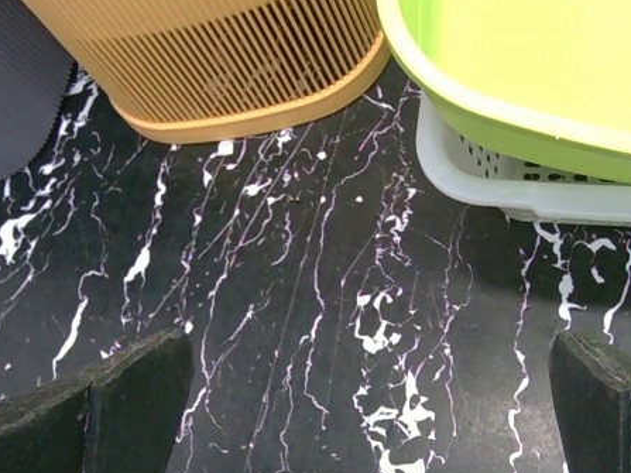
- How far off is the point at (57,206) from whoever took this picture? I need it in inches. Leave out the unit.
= 20.5
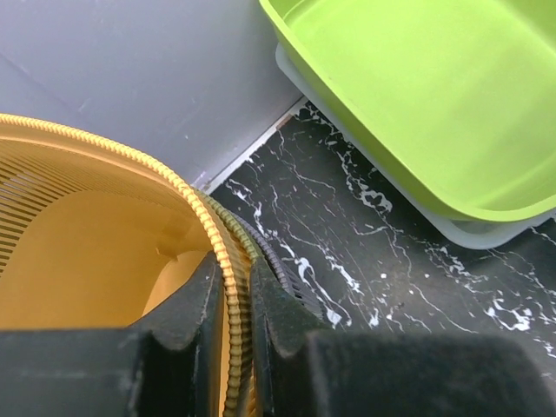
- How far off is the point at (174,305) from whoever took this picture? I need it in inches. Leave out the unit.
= 3.5
